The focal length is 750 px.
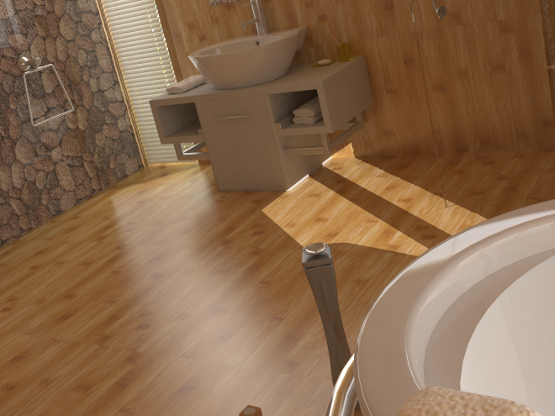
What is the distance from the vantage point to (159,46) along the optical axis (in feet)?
15.3

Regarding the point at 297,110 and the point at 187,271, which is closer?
the point at 187,271

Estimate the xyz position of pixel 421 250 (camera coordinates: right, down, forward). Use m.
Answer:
(0.56, 0.16, 2.93)

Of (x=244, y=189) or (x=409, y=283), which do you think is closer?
(x=409, y=283)

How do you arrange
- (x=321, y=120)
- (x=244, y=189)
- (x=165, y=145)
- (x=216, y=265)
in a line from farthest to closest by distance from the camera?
1. (x=165, y=145)
2. (x=244, y=189)
3. (x=321, y=120)
4. (x=216, y=265)

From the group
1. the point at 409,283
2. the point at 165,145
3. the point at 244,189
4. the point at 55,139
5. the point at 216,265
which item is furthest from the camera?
the point at 165,145

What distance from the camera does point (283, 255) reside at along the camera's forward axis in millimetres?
3183

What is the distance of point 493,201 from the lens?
127 inches

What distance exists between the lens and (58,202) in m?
4.47

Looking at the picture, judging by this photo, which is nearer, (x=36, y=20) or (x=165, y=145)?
(x=36, y=20)

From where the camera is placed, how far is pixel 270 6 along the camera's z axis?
4.12m

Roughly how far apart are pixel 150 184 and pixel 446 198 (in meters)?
2.14

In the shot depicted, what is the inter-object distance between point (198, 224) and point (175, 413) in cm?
161

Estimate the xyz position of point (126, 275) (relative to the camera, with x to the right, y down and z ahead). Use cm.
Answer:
(-68, 30, 337)

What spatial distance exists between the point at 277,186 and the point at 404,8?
1124mm

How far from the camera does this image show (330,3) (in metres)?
3.94

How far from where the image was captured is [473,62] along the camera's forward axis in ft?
10.1

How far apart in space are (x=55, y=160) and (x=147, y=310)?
1.83 meters

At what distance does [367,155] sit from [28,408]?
238 cm

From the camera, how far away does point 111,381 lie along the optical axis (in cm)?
252

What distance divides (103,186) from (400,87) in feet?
6.65

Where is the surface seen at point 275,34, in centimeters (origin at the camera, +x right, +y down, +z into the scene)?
(-1, -96, 406)

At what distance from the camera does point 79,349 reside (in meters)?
2.79
